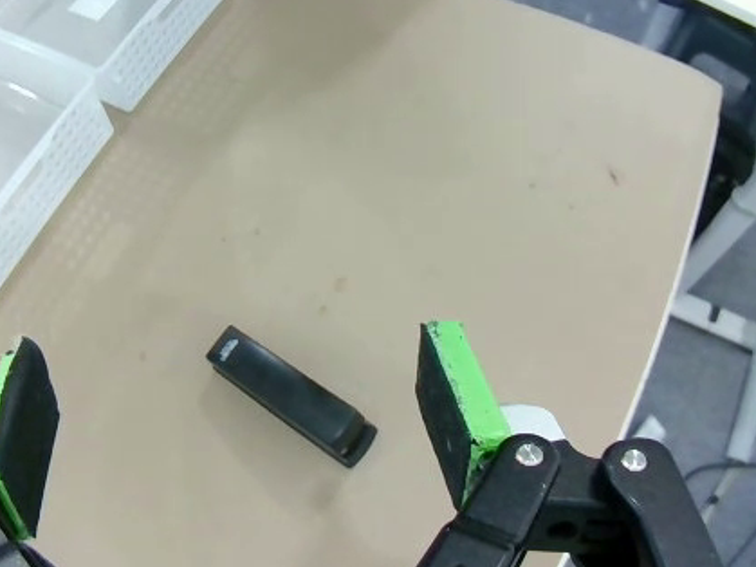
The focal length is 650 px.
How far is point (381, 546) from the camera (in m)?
0.368
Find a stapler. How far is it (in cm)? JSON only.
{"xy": [291, 394], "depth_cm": 39.0}
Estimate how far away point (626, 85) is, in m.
0.500
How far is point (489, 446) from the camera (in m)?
0.104
